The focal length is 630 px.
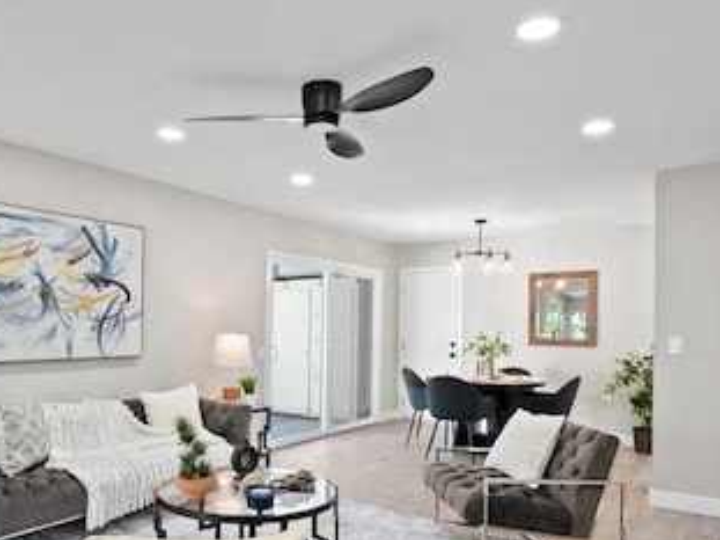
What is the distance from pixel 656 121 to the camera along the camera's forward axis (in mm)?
3953

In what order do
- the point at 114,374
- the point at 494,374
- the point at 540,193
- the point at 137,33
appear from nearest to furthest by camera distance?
the point at 137,33 → the point at 114,374 → the point at 540,193 → the point at 494,374

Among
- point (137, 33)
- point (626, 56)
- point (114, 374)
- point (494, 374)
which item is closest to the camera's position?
point (137, 33)

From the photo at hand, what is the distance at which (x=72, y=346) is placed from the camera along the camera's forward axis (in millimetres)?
4193

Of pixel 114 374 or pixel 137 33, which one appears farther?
pixel 114 374

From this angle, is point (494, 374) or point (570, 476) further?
point (494, 374)

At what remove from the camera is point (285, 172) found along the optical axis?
4.83 metres

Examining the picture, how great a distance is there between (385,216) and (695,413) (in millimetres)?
3297

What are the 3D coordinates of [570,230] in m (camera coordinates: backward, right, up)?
(-7.88, 2.35, 0.41)

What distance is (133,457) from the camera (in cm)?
372

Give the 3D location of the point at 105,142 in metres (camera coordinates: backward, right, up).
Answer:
(-3.96, -1.66, 0.82)

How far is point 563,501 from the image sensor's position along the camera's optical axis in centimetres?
339

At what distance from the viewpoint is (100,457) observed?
3669 mm

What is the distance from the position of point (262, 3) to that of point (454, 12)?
72cm

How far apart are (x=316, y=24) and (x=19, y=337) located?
2.78 m

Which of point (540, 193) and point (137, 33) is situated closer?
point (137, 33)

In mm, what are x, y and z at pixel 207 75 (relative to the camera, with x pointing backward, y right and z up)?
(-3001, -741, 908)

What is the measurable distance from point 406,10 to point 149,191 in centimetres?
313

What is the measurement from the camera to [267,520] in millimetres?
2736

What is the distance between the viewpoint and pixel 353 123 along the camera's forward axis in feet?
12.4

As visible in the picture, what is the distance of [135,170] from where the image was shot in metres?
4.67

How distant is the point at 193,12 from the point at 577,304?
6.36 metres

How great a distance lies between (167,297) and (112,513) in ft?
6.81
